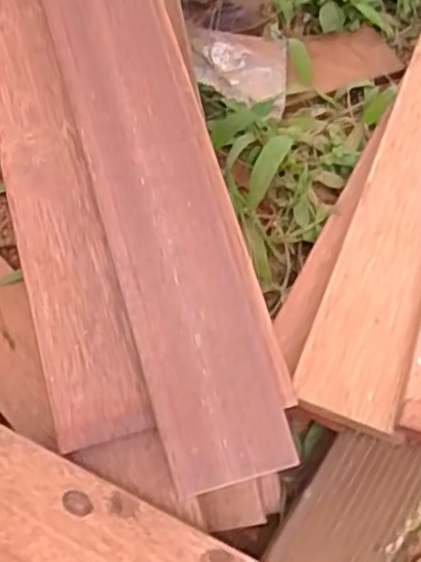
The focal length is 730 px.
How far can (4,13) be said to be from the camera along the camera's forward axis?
1.522 ft

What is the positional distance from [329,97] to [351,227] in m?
0.182

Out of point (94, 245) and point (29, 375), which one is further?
point (29, 375)

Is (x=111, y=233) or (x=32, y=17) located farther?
(x=32, y=17)

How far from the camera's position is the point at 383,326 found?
44.0 centimetres

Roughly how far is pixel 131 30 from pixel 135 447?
0.244 m

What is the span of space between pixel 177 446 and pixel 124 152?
16.2 cm

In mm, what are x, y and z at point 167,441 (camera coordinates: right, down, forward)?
(-22, 81, 385)

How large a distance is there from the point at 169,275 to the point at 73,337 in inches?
2.72

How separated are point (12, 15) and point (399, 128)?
0.930 ft

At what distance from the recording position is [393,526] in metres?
0.424

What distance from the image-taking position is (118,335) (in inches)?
16.49

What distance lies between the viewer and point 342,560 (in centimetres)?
41.3

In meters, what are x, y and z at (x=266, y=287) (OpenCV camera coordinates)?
(0.039, 0.003, 0.514)

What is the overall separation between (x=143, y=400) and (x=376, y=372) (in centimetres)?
13.1

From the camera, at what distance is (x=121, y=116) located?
1.367ft

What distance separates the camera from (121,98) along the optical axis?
16.50 inches

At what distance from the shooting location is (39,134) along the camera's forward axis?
0.441 m

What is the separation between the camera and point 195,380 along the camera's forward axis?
38.9 cm

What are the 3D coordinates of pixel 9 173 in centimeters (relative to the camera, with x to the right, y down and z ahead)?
(-12.2, -6.6, 43.7)

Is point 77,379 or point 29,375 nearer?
point 77,379
